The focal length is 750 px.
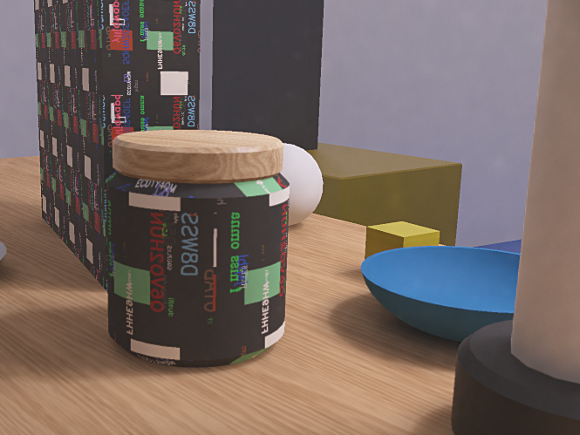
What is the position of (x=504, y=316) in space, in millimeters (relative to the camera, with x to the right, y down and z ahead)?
(94, 43, 331)

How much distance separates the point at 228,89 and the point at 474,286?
222.7 centimetres

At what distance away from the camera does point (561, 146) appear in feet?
0.77

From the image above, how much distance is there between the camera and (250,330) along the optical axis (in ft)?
1.07

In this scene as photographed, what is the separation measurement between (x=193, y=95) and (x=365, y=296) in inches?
5.97

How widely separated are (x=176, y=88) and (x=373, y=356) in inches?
7.30

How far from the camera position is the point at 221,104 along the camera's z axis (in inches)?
103.17

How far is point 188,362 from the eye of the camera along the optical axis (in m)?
0.32

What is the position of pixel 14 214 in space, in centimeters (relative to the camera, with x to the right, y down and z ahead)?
(-22.9, -0.3, 61.6)

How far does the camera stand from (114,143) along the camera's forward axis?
32.6 cm

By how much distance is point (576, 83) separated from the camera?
0.753ft

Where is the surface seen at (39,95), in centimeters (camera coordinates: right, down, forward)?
(-19.3, -9.4, 57.4)

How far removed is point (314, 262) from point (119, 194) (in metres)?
0.21

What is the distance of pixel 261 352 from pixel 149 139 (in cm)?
10.8

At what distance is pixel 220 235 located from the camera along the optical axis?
31.0cm

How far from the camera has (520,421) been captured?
23.6 cm

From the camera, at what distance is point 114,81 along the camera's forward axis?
1.318 ft
